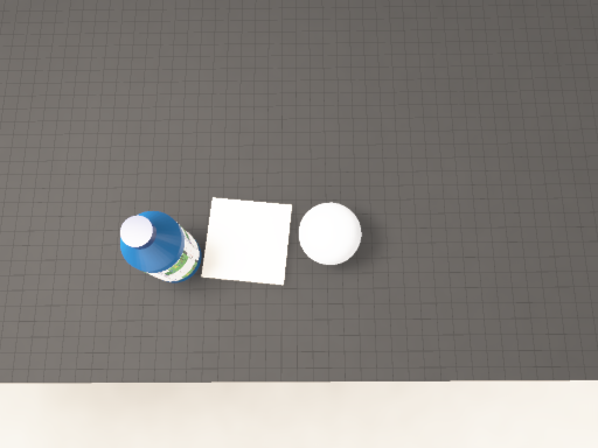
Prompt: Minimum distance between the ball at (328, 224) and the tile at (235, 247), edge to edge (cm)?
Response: 2.1 cm

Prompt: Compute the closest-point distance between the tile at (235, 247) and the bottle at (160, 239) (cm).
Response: 0.4 cm

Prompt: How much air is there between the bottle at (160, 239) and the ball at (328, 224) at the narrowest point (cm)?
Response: 12.0 cm

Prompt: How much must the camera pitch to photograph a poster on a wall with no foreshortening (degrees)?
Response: 77 deg

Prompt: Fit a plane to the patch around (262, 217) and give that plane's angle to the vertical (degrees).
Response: 90 deg

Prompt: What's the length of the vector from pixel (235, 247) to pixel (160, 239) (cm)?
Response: 13.2 cm

